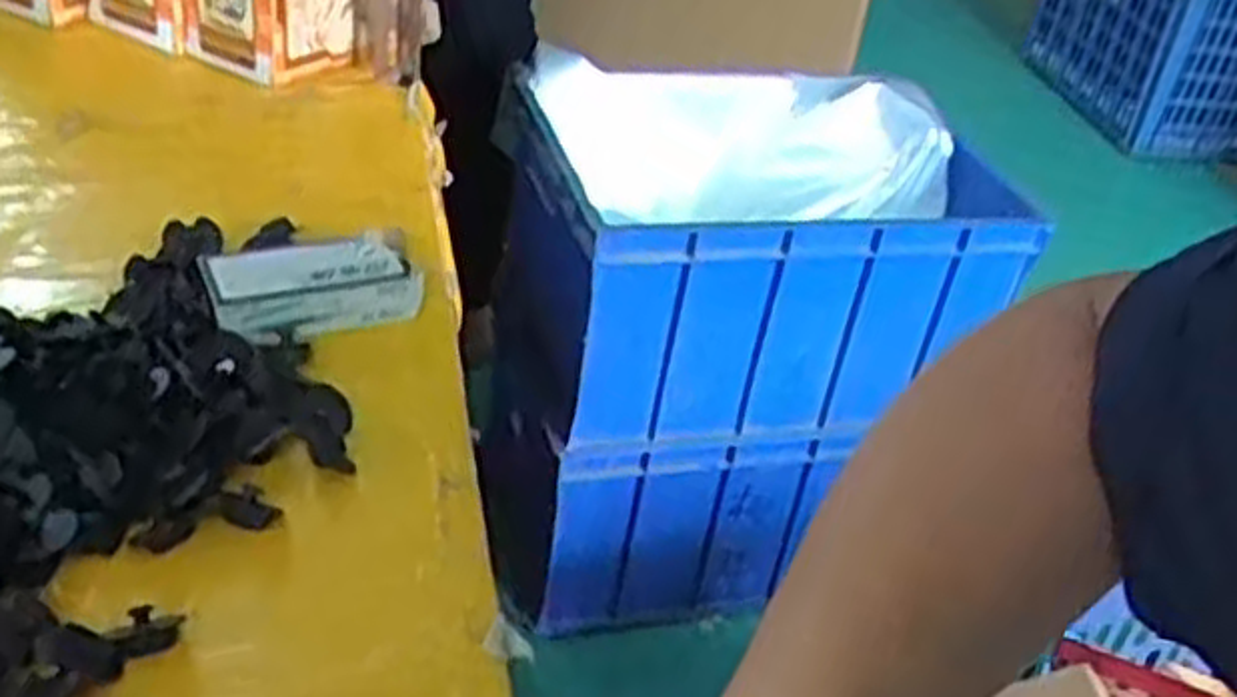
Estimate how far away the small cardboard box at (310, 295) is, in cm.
70.9
